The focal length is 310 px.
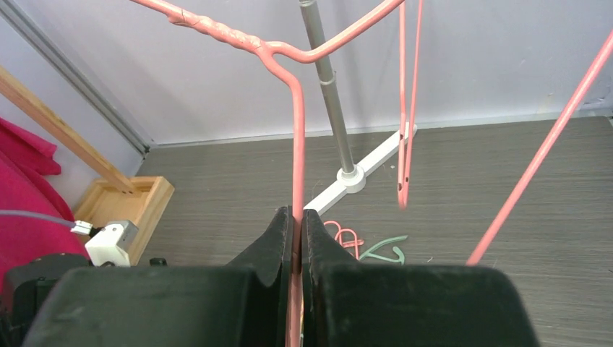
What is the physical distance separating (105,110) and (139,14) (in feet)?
1.099

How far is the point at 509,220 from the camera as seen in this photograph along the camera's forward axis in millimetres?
519

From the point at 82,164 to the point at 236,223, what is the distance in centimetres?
46.1

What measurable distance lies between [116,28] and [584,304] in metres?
0.961

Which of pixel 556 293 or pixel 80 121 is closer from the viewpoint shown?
pixel 556 293

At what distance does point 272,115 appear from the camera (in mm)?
783

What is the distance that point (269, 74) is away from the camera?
27.19 inches

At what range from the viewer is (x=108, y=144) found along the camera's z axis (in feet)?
2.876

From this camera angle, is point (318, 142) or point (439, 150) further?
point (318, 142)

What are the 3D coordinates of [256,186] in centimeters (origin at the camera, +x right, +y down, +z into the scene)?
(-10.8, 2.1, 73.0)

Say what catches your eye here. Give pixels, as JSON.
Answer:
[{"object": "smooth pink plastic hanger", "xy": [297, 144]}]

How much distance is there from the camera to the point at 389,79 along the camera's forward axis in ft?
2.122

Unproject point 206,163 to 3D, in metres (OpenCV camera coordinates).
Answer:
(-0.256, -0.038, 0.830)

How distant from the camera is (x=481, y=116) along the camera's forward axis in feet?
2.194

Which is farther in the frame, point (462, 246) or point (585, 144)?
point (585, 144)

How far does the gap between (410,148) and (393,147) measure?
34 mm

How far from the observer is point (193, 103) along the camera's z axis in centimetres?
79.9

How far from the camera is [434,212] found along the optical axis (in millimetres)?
567
